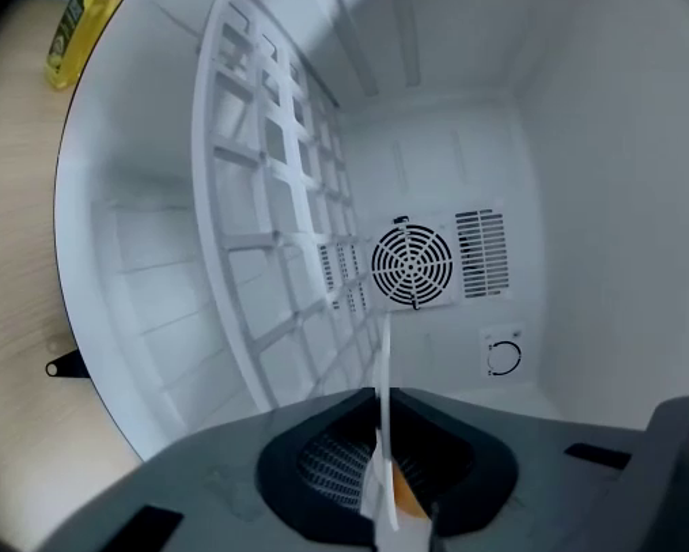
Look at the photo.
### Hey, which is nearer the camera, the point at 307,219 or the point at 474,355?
the point at 307,219

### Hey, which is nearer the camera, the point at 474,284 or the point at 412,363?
the point at 474,284

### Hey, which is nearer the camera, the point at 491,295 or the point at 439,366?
the point at 491,295

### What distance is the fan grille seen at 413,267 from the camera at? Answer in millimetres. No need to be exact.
188mm

